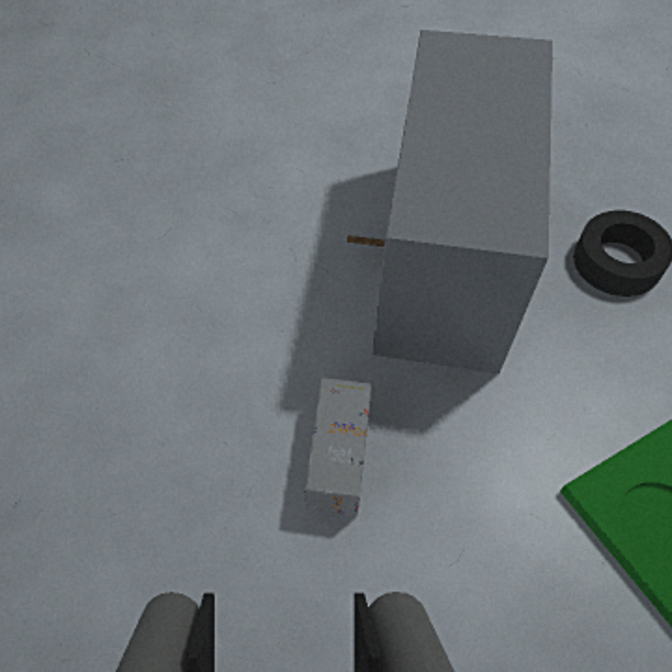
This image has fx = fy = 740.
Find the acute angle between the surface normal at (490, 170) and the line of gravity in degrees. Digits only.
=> 0
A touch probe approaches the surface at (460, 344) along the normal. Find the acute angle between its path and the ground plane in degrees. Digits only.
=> 0
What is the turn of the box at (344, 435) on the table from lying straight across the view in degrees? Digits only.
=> 83
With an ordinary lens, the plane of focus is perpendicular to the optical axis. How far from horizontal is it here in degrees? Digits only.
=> 32
